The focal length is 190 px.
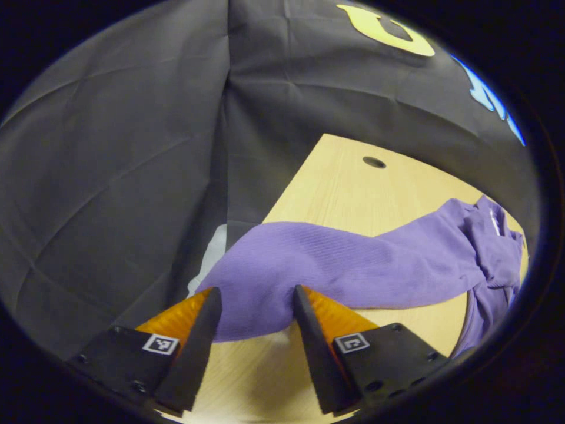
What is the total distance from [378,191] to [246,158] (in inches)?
23.90

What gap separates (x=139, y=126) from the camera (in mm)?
348

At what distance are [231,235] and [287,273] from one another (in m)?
0.836

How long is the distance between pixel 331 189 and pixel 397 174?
210 mm

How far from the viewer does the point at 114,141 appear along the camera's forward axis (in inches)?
11.71

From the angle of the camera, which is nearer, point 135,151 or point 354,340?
point 354,340

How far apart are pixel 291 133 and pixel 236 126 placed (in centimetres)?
22.8

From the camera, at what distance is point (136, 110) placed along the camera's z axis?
0.314 meters

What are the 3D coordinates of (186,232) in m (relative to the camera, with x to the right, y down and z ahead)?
(-0.379, 0.091, 0.671)

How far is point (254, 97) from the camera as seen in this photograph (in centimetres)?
58.2

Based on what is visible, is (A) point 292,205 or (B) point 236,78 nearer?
(A) point 292,205

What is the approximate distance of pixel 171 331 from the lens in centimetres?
6.6

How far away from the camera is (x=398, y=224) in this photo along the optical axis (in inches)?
9.24

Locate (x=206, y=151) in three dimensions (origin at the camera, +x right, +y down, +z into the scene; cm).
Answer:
(-27.9, -26.1, 63.2)

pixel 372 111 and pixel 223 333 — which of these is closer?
pixel 223 333

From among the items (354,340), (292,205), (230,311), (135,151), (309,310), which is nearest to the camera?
(354,340)

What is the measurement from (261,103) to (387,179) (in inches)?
21.14

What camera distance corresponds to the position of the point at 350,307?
0.462ft

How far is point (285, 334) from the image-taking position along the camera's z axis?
0.404 feet

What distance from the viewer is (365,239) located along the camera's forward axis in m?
0.187

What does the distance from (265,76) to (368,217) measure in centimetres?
65.2

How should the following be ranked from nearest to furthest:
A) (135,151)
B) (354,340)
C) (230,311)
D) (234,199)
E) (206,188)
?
(354,340), (230,311), (135,151), (206,188), (234,199)

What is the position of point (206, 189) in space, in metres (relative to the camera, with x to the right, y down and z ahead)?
(-0.306, -0.104, 0.711)
